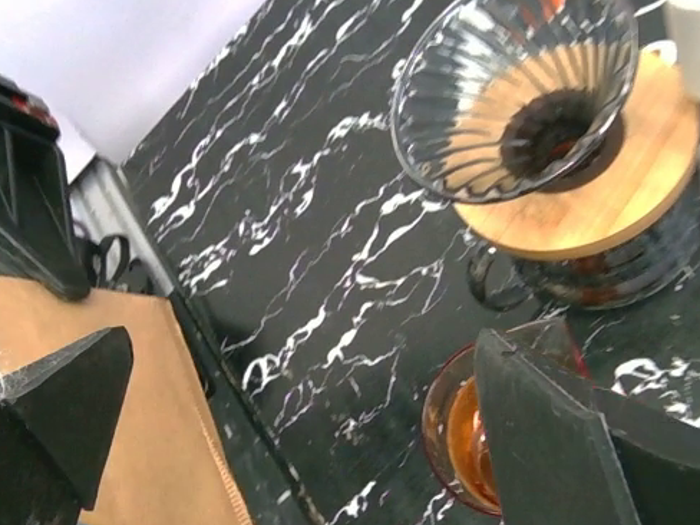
Query: Give the depth of pixel column 606, row 214 relative to the camera. Round it.
Result: 11 inches
Query: How far back from pixel column 552, row 367 is pixel column 650, row 139 along the optical axis? Round it.
Result: 7 inches
Query: Check whether pixel column 661, row 159 lies at a greater depth than pixel column 291, row 349. Answer yes or no.
Result: no
Query: Which of these two is further from the camera: pixel column 103, row 443, pixel column 594, row 142?
Result: pixel column 594, row 142
